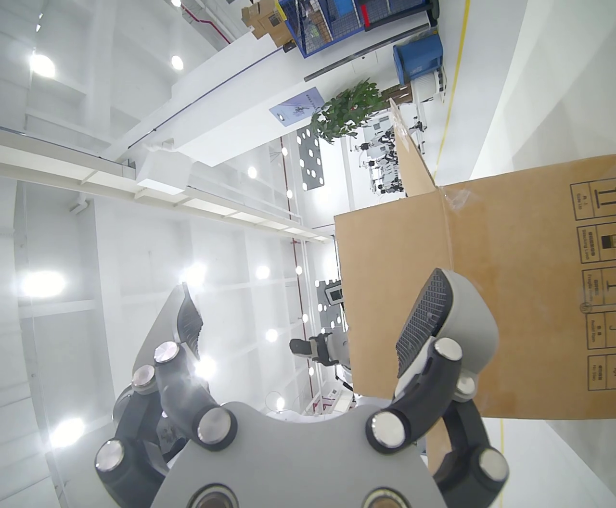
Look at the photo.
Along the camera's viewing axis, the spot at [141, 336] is 4.010 metres out.
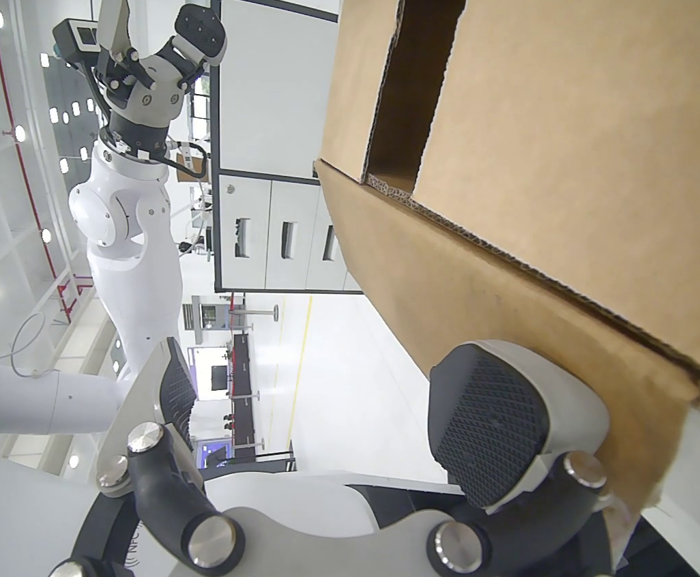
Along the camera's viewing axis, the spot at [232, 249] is 0.955 metres out.
